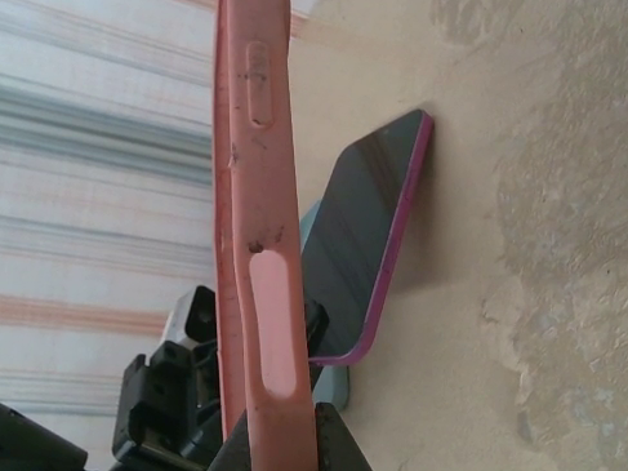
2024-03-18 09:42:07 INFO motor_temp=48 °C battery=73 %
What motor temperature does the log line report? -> The log line reports a motor temperature of 48 °C.
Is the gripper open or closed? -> Closed on an object
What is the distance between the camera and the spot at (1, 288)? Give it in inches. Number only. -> 23.9
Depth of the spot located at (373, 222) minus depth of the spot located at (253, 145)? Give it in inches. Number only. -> 6.9
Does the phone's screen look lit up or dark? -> The phone's screen looks dark.
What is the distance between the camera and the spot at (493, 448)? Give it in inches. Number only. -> 8.0
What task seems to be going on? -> Handling a pink phone case or similar item
